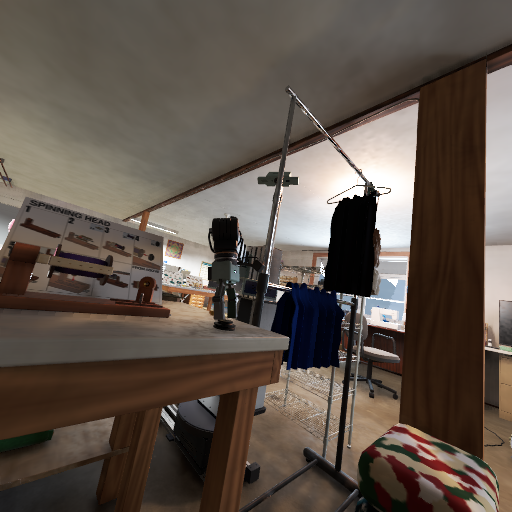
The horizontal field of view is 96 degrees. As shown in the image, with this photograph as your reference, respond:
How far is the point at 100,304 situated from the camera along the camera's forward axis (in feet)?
1.595

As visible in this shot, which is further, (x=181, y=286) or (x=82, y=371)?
(x=181, y=286)

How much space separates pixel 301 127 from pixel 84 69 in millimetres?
1617

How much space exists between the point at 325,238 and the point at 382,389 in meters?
2.677

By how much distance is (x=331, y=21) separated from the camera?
110.2 centimetres

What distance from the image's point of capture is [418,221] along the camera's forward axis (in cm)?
114.7

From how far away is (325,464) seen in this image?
131.3 centimetres

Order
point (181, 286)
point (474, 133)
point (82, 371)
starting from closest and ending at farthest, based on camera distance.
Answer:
1. point (82, 371)
2. point (474, 133)
3. point (181, 286)

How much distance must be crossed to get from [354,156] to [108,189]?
3989mm

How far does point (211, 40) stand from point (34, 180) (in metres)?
4.832

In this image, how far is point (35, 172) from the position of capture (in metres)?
3.798

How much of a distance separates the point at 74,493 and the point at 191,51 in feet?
7.482

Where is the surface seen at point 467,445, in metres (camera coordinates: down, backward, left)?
(0.711, -0.857, -0.794)

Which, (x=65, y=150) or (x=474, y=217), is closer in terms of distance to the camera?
(x=474, y=217)

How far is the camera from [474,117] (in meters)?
1.084

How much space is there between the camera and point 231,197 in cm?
340.8

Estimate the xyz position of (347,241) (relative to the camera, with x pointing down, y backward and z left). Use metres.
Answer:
(-0.087, -1.364, -0.547)

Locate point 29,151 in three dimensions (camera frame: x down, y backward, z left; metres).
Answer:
(-1.402, -3.062, 3.038)

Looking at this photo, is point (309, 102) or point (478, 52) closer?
point (478, 52)

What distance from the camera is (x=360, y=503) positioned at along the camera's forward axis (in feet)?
2.222

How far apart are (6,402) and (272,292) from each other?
3.809 feet

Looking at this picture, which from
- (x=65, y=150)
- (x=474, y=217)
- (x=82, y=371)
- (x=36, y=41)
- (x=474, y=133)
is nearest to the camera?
(x=82, y=371)

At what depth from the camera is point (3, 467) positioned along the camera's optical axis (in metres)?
0.797
